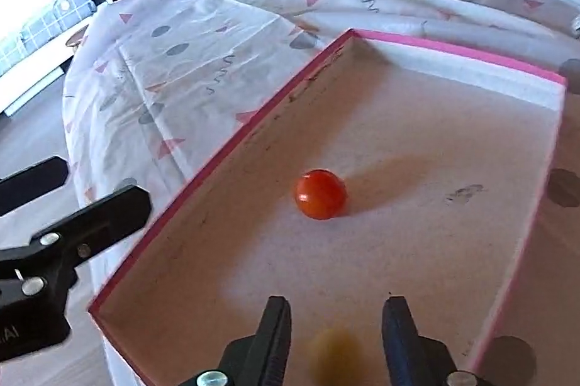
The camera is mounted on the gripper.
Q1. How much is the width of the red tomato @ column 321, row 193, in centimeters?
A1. About 3.2 cm.

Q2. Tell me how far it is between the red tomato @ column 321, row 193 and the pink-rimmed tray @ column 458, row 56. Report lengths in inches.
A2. About 6.4 in.

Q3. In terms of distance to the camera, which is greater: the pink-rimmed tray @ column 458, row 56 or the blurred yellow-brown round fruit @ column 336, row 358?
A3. The pink-rimmed tray.

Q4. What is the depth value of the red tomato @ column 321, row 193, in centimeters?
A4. About 21.8 cm.

